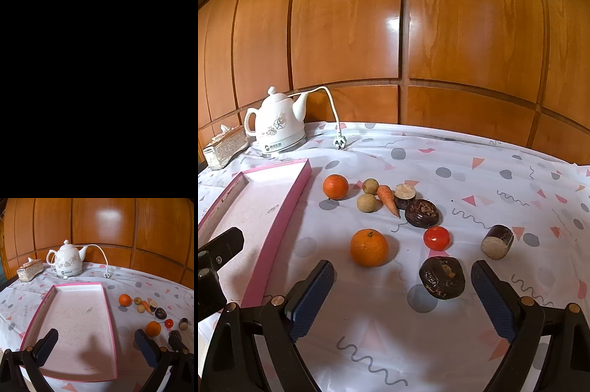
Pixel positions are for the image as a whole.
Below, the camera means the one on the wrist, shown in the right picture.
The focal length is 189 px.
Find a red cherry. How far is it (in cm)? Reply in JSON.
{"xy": [437, 237], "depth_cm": 20.5}
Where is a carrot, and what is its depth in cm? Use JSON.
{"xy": [387, 200], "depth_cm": 26.3}
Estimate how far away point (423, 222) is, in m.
0.23
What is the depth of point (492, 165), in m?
0.35
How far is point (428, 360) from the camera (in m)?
0.12
